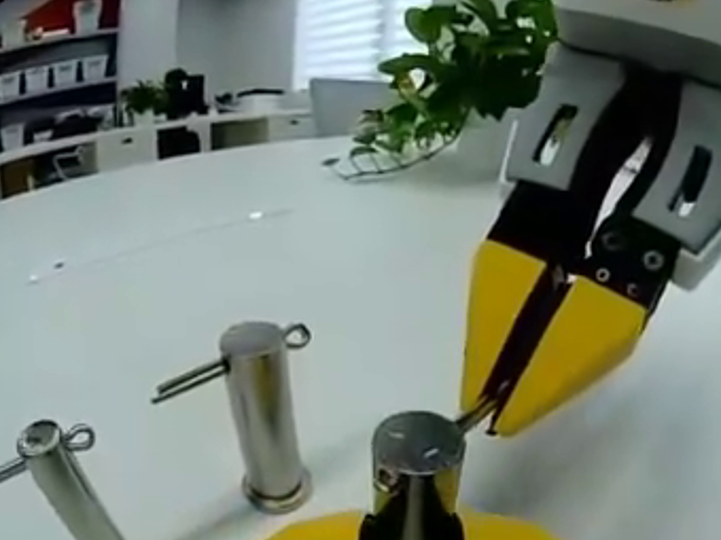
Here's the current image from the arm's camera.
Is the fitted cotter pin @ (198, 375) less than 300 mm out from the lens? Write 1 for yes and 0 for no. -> 1
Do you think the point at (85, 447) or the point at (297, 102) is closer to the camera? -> The point at (85, 447)
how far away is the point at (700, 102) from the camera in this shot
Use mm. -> Approx. 104 mm
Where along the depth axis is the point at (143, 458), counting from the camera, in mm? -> Approx. 156 mm
